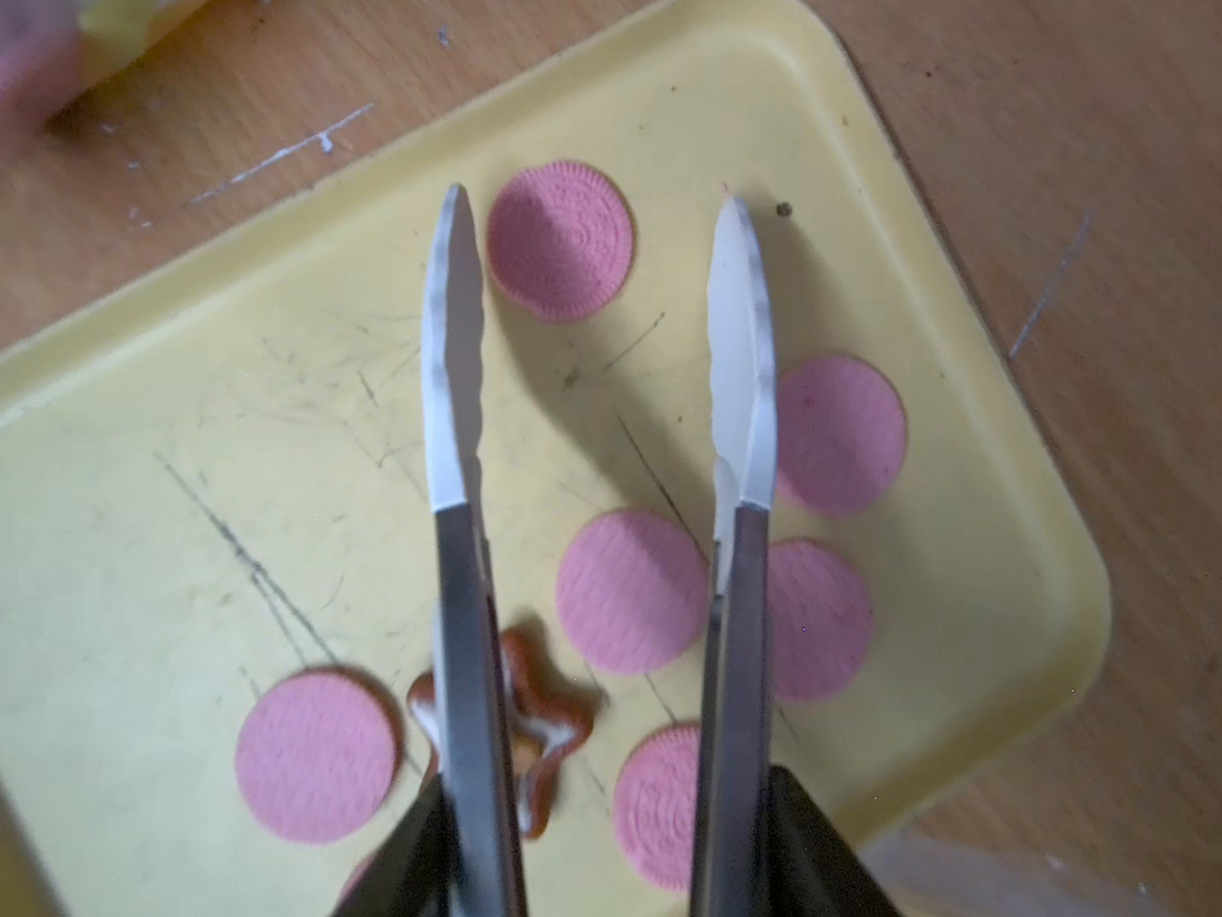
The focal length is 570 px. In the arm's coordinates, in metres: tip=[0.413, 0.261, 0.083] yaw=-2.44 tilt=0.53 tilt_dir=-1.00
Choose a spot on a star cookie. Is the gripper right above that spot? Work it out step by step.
Star cookie: at (545, 728)
Spot straight below the gripper: (580, 681)
Gap right in the image ≈ -0.010 m
Gap up in the image ≈ -0.007 m
Image right, in the arm's axes = (cos(yaw), sin(yaw)) = (cos(-2.44), sin(-2.44)) = (-0.764, -0.645)
Image up, in the arm's axes = (-sin(yaw), cos(yaw)) = (0.645, -0.764)
Move = gap right × image right + gap up × image up = -0.010 × (-0.764, -0.645) + (-0.007) × (0.645, -0.764) = (0.003, 0.012) m
Target = tip + move = (0.413, 0.261) + (0.003, 0.012) = (0.416, 0.273) m
Distance to move = √(0.003² + 0.012²) = 0.012 m
Lined up (within 0.02 m)? 0.012 < 0.02, so yes
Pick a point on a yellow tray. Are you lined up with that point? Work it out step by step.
Yellow tray: at (39, 500)
Spot straight below the gripper: (580, 681)
Gap right in the image ≈ -0.151 m
Gap up in the image ≈ 0.048 m
Image right, in the arm's axes = (cos(yaw), sin(yaw)) = (cos(-2.44), sin(-2.44)) = (-0.764, -0.645)
Image up, in the arm's axes = (-sin(yaw), cos(yaw)) = (0.645, -0.764)
Move = gap right × image right + gap up × image up = -0.151 × (-0.764, -0.645) + 0.048 × (0.645, -0.764) = (0.146, 0.061) m
Target = tip + move = (0.413, 0.261) + (0.146, 0.061) = (0.559, 0.322) m
Distance to move = √(0.146² + 0.061²) = 0.158 m
Lined up (within 0.02 m)? 0.158 ≥ 0.02, so no
